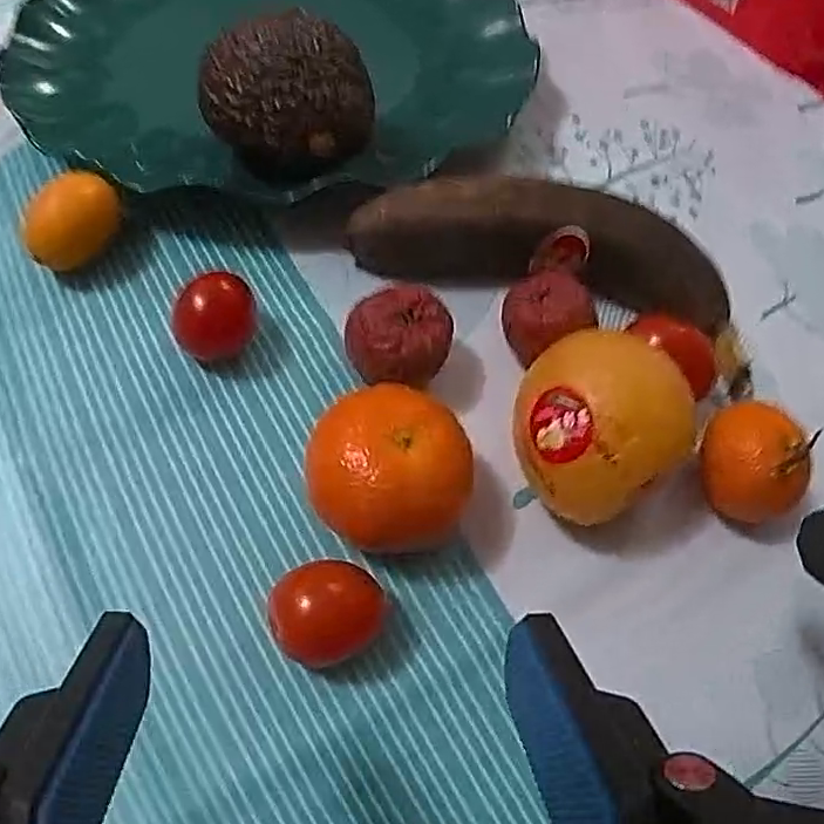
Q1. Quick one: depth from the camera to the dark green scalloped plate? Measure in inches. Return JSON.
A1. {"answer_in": 11.3}

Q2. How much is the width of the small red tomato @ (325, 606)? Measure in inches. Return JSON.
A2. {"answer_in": 1.2}

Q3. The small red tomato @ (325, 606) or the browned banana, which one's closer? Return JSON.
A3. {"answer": "small red tomato"}

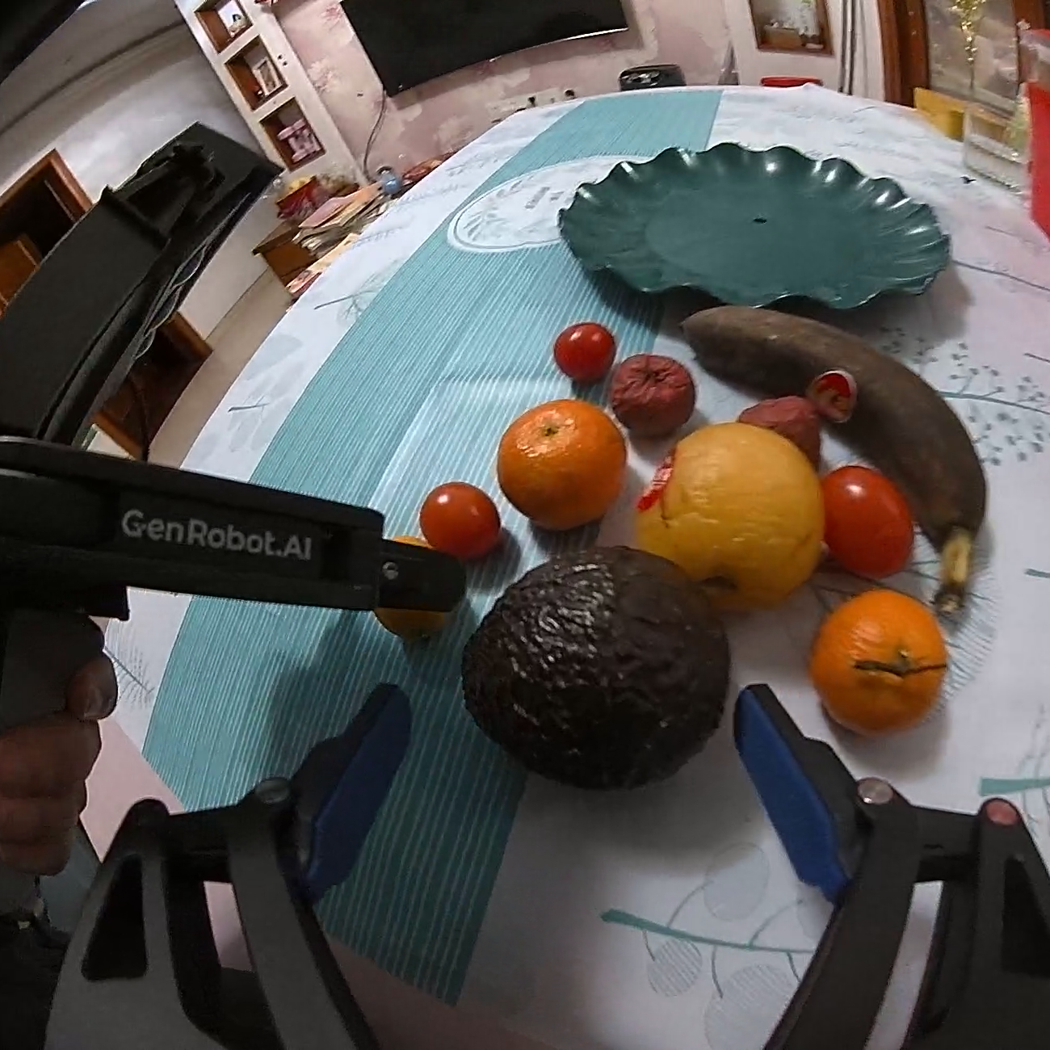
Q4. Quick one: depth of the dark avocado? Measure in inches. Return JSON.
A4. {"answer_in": 3.8}

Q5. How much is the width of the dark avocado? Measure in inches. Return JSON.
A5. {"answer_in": 2.3}

